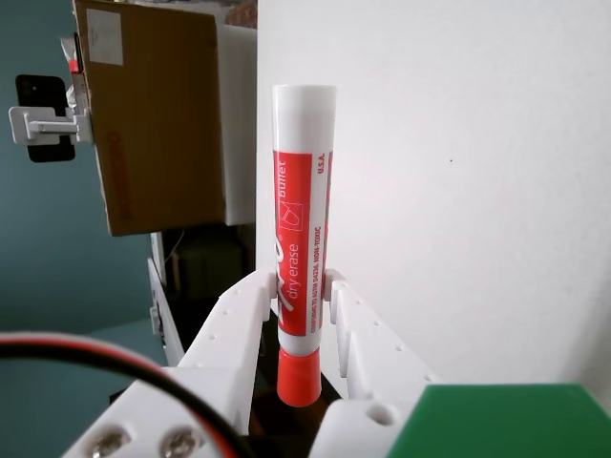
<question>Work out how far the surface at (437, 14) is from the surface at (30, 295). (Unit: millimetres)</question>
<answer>3983 mm</answer>
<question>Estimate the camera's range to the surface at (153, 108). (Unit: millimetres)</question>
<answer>657 mm</answer>
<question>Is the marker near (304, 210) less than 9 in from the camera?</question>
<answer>yes</answer>
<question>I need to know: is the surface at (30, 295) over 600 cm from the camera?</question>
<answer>no</answer>
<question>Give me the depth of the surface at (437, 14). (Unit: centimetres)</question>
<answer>20 cm</answer>
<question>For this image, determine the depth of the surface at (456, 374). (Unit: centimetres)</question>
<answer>23 cm</answer>
